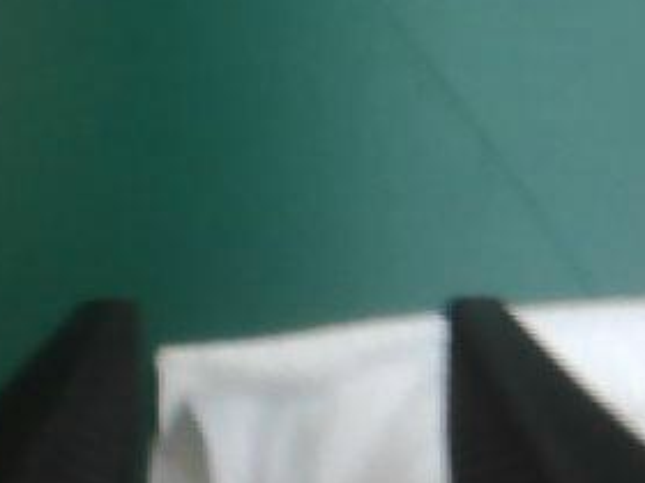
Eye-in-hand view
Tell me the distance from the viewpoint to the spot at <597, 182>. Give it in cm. Approximately 20.9 centimeters.
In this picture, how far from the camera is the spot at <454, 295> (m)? It's about 0.207 meters away.
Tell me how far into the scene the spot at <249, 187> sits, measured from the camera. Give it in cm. Around 21.2 centimeters.
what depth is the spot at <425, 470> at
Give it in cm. About 20.1 centimeters from the camera.
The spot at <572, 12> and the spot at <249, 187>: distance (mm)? approx 70 millimeters
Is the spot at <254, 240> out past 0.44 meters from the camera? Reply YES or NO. NO
